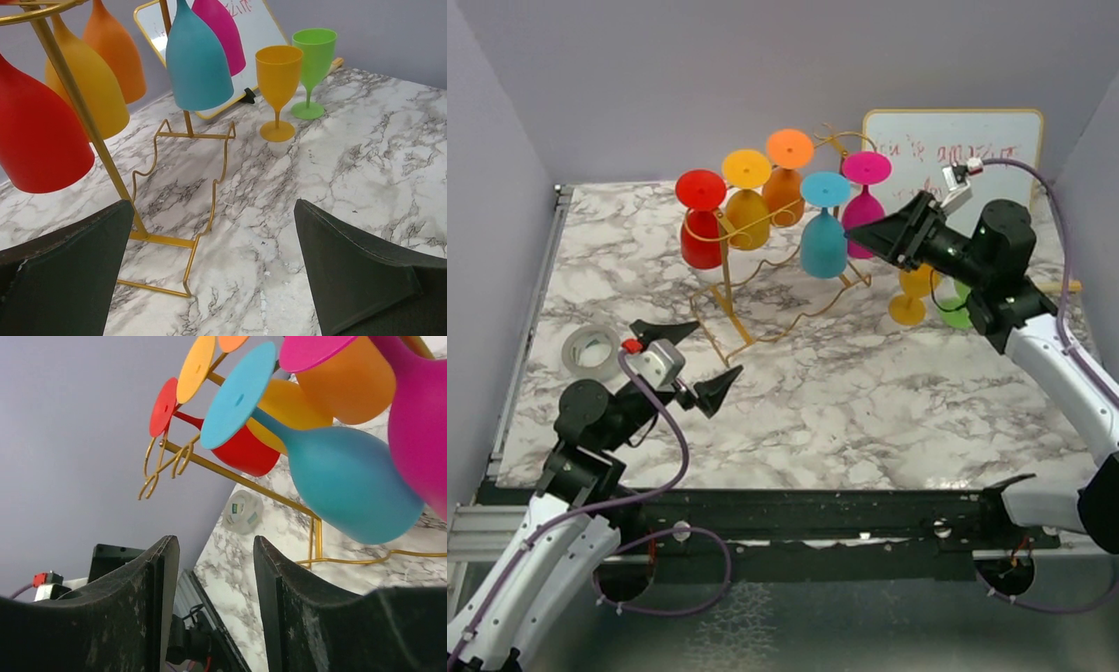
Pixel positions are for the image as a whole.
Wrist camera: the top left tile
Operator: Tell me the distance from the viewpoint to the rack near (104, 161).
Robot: About 0.279 m from the camera.
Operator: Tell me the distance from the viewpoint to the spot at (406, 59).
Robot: About 0.682 m from the camera.
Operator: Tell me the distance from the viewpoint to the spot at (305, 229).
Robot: About 0.132 m from the camera.
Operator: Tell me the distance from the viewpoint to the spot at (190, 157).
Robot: About 0.562 m from the camera.
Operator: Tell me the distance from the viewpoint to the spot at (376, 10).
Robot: About 0.668 m from the camera.
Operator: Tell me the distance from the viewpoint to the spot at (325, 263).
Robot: About 0.106 m from the camera.
